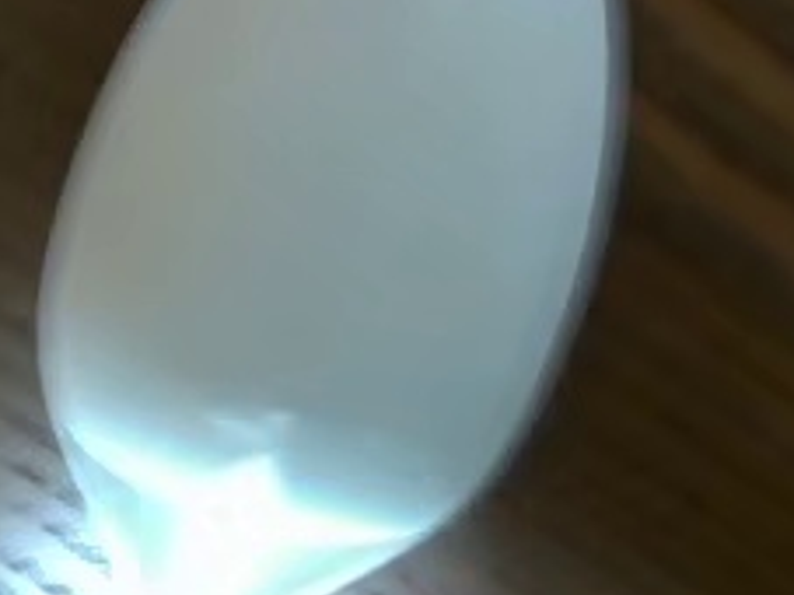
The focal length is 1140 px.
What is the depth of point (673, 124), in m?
0.087
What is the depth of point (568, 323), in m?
0.092
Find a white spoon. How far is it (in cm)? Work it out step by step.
Position in the image: (334, 215)
Edges: (51, 247), (519, 434)
Size in the image = √((519 - 51)² + (434 - 247)²) = 504 px
True size ≈ 4.2 cm
Distance from the camera = focal length · true size / size in the image = 1140 · 4.2 / 504 = 9.5 cm
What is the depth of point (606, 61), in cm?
8.6
